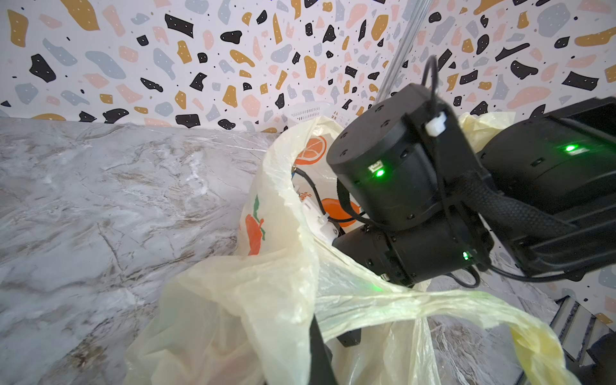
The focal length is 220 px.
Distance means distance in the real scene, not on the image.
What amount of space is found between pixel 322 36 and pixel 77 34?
0.533m

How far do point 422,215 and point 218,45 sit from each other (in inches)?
23.21

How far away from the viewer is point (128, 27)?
1.393 ft

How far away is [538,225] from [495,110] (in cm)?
66.7

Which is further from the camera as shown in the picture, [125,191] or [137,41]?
[137,41]

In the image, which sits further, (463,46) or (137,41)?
(463,46)

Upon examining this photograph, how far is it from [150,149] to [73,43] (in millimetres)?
212

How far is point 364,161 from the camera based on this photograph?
117 mm

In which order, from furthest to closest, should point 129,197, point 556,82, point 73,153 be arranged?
point 556,82
point 73,153
point 129,197

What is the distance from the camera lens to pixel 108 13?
40.2 cm

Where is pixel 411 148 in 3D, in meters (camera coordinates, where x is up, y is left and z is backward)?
(0.028, -0.058, -0.116)

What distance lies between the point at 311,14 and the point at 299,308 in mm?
693

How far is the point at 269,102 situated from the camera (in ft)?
2.155

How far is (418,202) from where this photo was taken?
12.8 cm

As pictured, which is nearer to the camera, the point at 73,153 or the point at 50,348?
the point at 50,348

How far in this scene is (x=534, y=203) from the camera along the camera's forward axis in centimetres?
11.7

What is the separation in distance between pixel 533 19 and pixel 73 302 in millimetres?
977

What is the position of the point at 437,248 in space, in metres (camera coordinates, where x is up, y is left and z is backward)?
(-0.028, -0.090, -0.145)

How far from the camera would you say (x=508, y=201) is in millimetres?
117

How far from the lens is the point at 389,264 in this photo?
15.9cm

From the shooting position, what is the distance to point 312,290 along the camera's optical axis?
82 millimetres

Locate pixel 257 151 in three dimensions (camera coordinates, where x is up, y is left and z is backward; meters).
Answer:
(0.128, 0.123, -0.569)

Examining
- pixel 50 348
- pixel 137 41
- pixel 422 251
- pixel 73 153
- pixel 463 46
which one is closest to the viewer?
pixel 422 251
